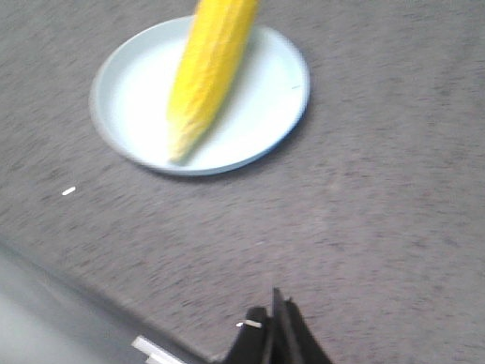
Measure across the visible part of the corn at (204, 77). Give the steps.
True size ≈ 4.4 cm
Edges: (177, 69), (229, 85)
Apparent size = √((229 - 177)² + (85 - 69)²) = 54 px
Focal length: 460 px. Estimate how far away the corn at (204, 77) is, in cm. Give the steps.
Depth = focal length × true size / apparent size = 460 × 4.4 / 54 = 37.5 cm
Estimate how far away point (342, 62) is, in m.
0.451
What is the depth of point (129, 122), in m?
0.401
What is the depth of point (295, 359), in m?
0.086
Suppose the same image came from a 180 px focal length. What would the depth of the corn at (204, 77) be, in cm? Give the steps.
Depth = focal length × true size / apparent size = 180 × 4.4 / 54 = 14.7 cm
